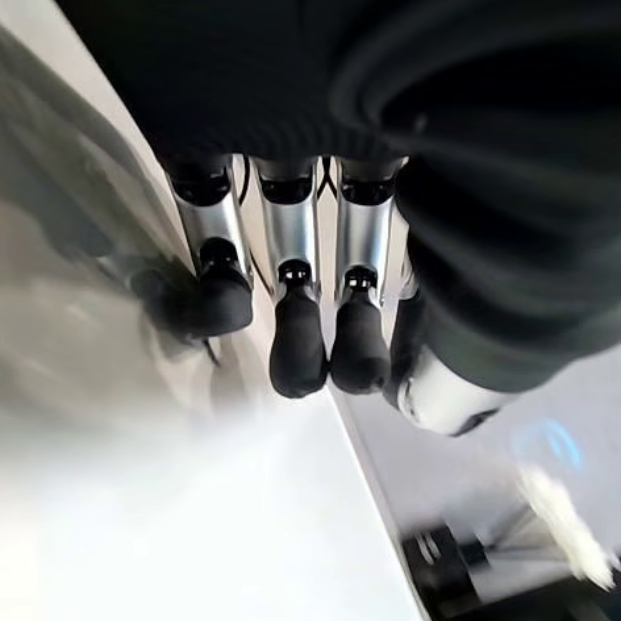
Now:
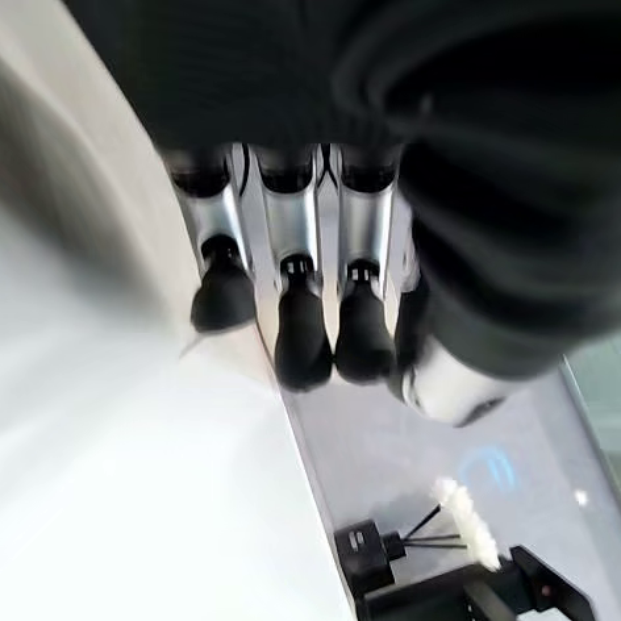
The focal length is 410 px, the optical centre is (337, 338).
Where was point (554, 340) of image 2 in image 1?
on the gripper
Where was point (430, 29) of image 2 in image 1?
on the gripper
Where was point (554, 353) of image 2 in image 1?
on the gripper
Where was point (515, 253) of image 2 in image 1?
on the gripper
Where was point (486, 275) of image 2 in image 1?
on the gripper
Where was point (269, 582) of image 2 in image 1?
out of view
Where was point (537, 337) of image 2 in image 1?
on the gripper
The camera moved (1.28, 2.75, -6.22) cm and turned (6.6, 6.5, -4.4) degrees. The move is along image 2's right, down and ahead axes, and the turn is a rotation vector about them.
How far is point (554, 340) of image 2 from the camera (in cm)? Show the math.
Same point in image 1: it moves with the camera, so can't triangulate
Depth by eye: about 7.4 cm
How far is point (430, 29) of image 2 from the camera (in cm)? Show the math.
Same point in image 1: it moves with the camera, so can't triangulate
Depth by eye: about 4.4 cm
